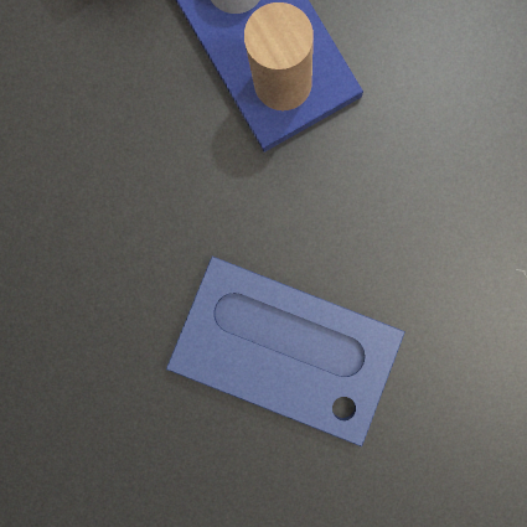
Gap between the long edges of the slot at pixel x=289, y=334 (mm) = 20
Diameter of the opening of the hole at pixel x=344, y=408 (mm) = 11
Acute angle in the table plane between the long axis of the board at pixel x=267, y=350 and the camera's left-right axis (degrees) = 22
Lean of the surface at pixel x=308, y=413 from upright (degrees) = 90
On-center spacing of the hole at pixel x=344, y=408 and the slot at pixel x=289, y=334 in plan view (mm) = 44
